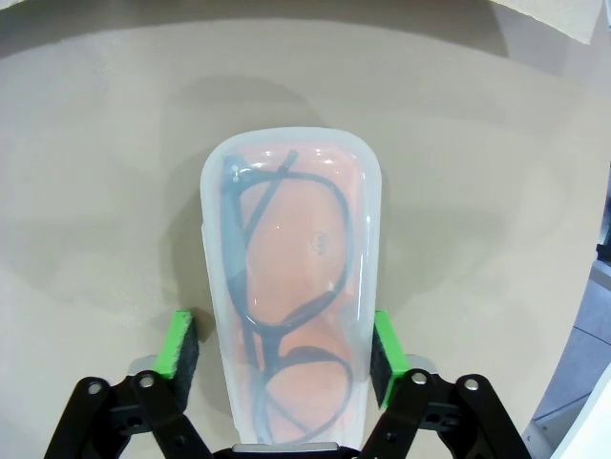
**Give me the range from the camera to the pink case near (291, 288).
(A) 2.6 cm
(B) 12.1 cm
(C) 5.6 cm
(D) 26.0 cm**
(B) 12.1 cm

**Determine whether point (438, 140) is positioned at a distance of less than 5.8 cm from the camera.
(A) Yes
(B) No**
(B) No

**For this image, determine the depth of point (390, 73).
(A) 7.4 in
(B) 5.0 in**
(B) 5.0 in

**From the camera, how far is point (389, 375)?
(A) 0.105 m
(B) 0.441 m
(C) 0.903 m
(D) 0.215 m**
(A) 0.105 m

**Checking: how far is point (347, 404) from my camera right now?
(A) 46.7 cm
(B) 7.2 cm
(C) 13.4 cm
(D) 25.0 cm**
(C) 13.4 cm

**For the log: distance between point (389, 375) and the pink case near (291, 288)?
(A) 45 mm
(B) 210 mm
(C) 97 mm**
(A) 45 mm

